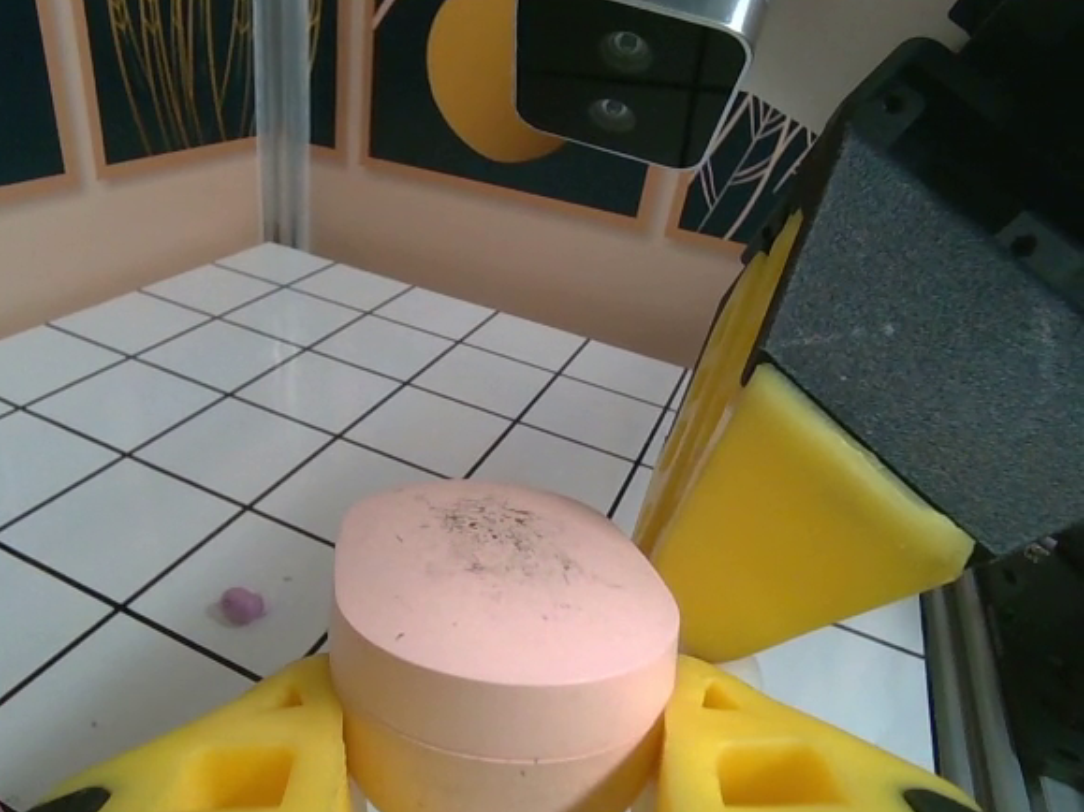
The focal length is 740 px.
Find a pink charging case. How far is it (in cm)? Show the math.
Pixel: (504, 627)
Opposite edges: (330, 659), (673, 683)
Size in pixels = sqrt((673 - 330)**2 + (683 - 659)**2) = 344 px
Physical size ~ 3.5 cm
Distance = focal length * physical size / size in pixels = 740 * 3.5 / 344 = 7.5 cm
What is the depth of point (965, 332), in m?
0.090
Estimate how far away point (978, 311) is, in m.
0.091
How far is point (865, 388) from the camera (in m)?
0.090
